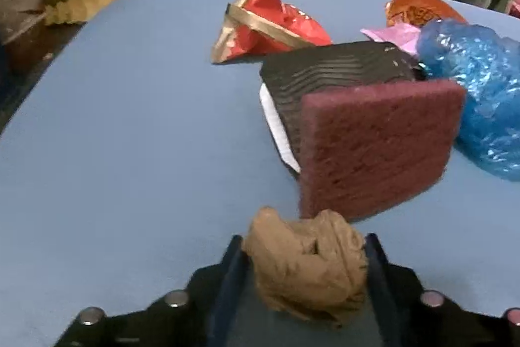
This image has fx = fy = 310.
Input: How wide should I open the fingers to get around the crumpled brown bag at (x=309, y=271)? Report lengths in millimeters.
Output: Maybe 40 mm.
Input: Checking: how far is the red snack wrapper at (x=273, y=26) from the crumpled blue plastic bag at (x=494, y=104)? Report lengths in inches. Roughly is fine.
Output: Best guess: 6 in.
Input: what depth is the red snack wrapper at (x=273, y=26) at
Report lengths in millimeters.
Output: About 200 mm.
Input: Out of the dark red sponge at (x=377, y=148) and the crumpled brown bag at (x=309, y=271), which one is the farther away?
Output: the dark red sponge
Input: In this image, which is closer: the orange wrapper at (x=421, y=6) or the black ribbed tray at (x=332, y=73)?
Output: The black ribbed tray sits closer.
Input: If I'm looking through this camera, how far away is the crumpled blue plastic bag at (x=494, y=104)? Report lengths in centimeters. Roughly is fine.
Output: Around 15 cm.
